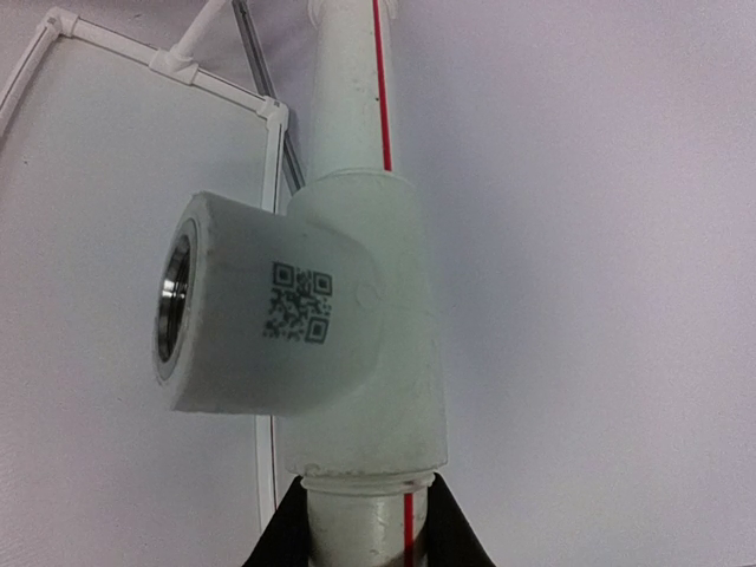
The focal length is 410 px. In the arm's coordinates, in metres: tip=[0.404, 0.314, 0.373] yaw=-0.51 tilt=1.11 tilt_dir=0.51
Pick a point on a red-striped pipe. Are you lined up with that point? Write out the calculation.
Red-striped pipe: pixel (360, 527)
Spot straight below the gripper: (104, 437)
Error right in the image ≈ -0.021 m, ignoring height (the point only appears right of the landing spot because of the viewpoint)
Error up in the image ≈ -0.005 m
Image right, in the arm's axes = (cos(yaw), sin(yaw)) = (cos(-0.51), sin(-0.51)) = (0.873, -0.488)
Image up, in the arm's axes = (-sin(yaw), cos(yaw)) = (0.488, 0.873)
Move = error right * image right + error up * image up = -0.021 * (0.873, -0.488) + (-0.005) * (0.488, 0.873) = (-0.021, 0.006) m
New position = tip + move = (0.404, 0.314) + (-0.021, 0.006) = (0.383, 0.320) m
Distance to move = sqrt((-0.021)^2 + 0.006^2) = 0.022 m
Lined up (within 0.02 m)? 0.022 >= 0.02, so no
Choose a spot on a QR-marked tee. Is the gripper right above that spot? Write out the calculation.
QR-marked tee: pixel (307, 344)
Spot straight below the gripper: (104, 437)
Error right in the image ≈ -0.039 m, ignoring height (the point only appears right of the landing spot because of the viewpoint)
Error up in the image ≈ 0.027 m
Image right, in the arm's axes = (cos(yaw), sin(yaw)) = (cos(-0.51), sin(-0.51)) = (0.873, -0.488)
Image up, in the arm's axes = (-sin(yaw), cos(yaw)) = (0.488, 0.873)
Move = error right * image right + error up * image up = -0.039 * (0.873, -0.488) + 0.027 * (0.488, 0.873) = (-0.021, 0.043) m
New position = tip + move = (0.404, 0.314) + (-0.021, 0.043) = (0.383, 0.357) m
Distance to move = sqrt((-0.021)^2 + 0.043^2) = 0.048 m
Lined up (within 0.02 m)? 0.048 >= 0.02, so no
